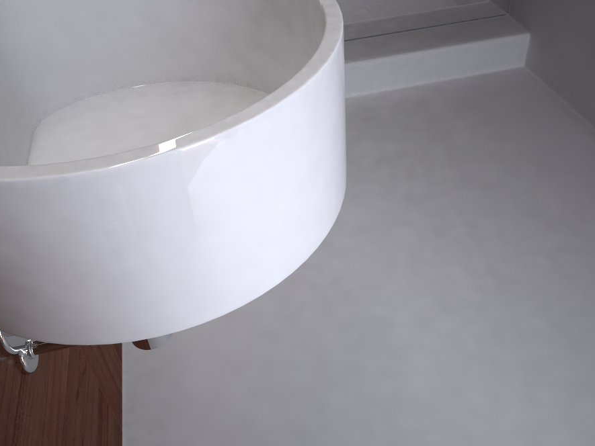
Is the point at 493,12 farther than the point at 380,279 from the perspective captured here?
Yes

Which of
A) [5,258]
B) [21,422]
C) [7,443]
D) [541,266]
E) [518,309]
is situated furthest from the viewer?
[541,266]

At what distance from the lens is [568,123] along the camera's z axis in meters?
1.87

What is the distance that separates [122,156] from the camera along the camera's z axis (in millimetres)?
373

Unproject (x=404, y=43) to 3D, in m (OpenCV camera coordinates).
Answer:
(0.38, -0.63, 2.08)

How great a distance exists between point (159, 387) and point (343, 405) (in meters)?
0.39

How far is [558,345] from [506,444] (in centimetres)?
27

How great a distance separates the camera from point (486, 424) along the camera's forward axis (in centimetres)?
115

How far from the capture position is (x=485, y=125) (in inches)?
74.4

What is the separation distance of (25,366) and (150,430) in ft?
1.70

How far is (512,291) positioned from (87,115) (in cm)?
105

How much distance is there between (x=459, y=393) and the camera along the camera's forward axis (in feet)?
3.93

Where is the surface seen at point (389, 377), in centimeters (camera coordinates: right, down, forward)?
(19, 32, 124)

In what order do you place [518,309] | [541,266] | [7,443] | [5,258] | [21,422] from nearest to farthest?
[5,258] → [7,443] → [21,422] → [518,309] → [541,266]

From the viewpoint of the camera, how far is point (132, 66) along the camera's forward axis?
2.43 feet

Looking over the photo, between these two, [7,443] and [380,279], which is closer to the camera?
[7,443]

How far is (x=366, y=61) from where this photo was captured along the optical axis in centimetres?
201

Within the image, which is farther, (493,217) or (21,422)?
(493,217)

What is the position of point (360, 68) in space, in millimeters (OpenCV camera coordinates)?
(213, -525, 2016)

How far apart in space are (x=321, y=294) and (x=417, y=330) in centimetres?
24

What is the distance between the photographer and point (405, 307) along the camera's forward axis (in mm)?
1368

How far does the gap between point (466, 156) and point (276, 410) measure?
0.98m

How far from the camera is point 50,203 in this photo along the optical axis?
1.23 ft
